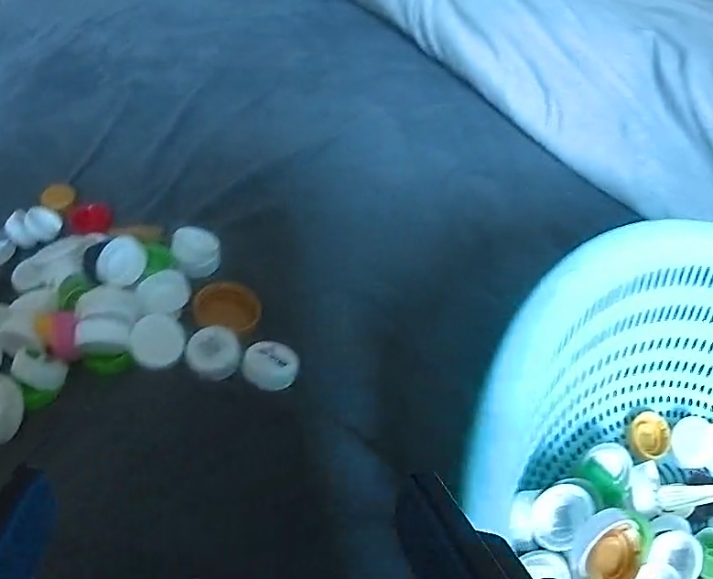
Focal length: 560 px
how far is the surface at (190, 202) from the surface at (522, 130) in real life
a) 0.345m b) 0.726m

a) 0.345m

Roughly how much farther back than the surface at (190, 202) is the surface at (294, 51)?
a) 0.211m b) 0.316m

a) 0.211m

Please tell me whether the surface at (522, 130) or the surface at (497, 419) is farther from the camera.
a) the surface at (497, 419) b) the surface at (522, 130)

b) the surface at (522, 130)

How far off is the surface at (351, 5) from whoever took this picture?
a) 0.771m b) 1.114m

a) 0.771m

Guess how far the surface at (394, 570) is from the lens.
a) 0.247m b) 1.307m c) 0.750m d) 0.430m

a) 0.247m

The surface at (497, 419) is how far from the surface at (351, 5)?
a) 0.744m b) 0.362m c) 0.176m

a) 0.744m

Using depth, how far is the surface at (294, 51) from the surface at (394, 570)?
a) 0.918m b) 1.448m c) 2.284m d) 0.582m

d) 0.582m

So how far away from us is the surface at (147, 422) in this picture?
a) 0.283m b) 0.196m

a) 0.283m

